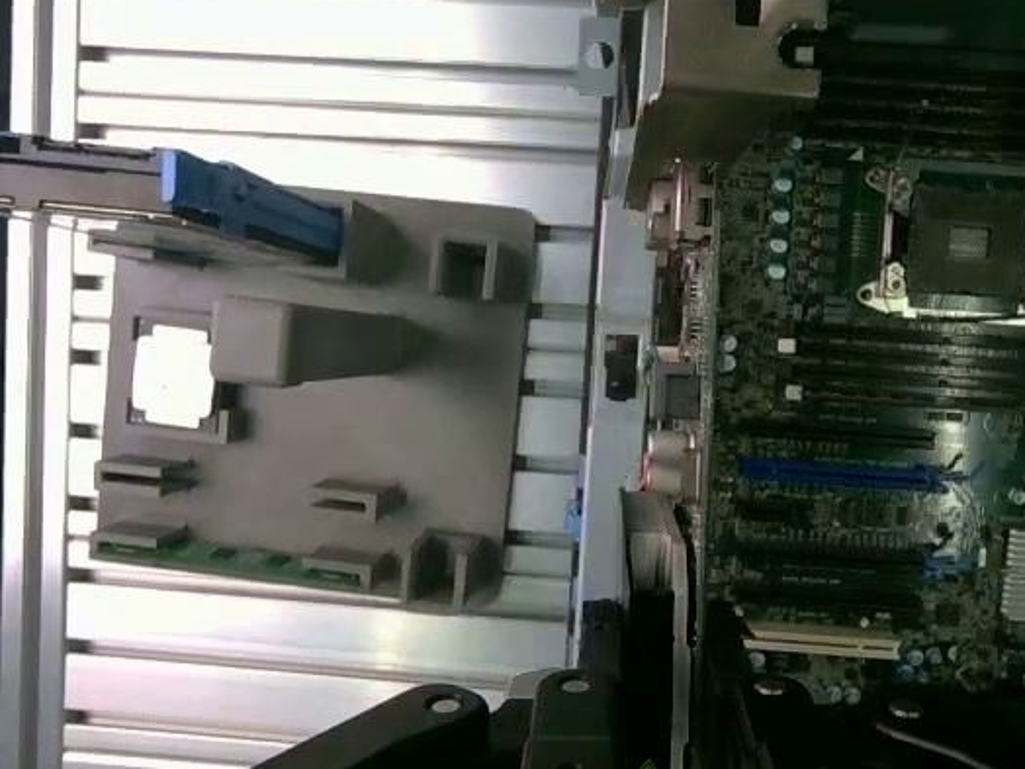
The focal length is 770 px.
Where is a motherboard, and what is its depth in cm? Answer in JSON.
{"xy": [971, 288], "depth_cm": 36.9}
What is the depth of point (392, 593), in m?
0.393
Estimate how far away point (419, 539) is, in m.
0.385
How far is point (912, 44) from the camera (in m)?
0.363
